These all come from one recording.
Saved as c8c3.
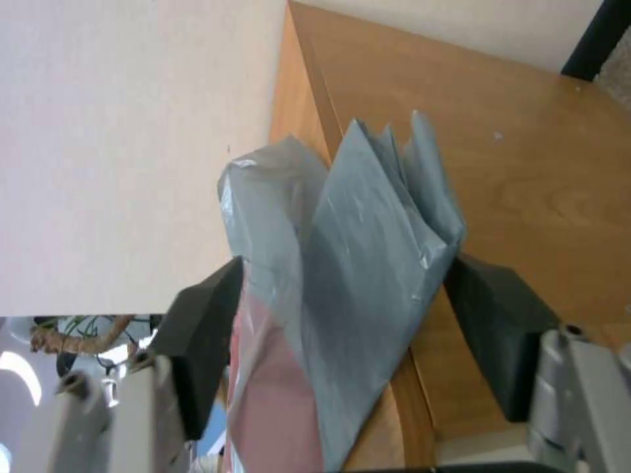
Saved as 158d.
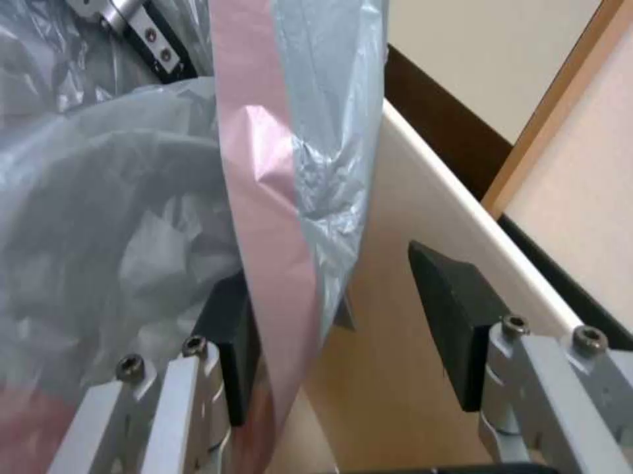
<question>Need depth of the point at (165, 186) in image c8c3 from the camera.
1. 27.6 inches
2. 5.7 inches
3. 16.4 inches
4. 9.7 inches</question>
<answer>3</answer>
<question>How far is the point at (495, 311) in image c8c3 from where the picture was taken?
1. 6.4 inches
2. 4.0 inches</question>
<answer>2</answer>
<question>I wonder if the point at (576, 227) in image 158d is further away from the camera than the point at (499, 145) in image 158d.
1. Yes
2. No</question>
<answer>1</answer>
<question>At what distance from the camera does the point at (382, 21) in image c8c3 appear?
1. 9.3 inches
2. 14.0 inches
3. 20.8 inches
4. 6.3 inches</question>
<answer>2</answer>
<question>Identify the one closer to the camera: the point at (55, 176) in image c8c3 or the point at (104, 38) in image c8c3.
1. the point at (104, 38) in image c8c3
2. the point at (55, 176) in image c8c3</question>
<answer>1</answer>
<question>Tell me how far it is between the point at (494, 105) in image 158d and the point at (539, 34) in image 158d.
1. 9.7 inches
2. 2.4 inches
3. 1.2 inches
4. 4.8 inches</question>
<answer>2</answer>
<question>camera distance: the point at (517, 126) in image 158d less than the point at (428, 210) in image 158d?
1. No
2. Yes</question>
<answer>1</answer>
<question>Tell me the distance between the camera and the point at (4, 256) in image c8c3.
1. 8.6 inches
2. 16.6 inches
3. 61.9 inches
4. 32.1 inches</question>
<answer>2</answer>
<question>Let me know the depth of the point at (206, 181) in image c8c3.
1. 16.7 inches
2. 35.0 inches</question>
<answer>1</answer>
